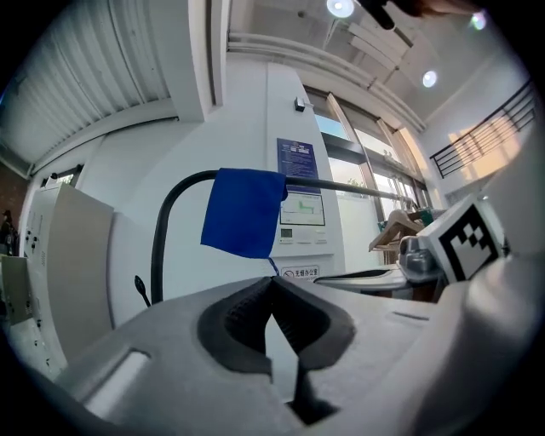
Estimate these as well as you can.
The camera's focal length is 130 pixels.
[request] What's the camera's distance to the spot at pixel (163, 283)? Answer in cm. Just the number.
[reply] 53.1
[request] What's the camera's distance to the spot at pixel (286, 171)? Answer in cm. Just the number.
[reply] 83.1
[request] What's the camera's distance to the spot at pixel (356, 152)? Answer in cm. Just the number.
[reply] 146.2
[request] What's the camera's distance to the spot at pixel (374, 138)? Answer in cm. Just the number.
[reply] 208.0
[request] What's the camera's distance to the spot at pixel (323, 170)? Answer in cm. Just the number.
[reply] 90.4
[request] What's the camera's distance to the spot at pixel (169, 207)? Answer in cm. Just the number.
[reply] 24.1
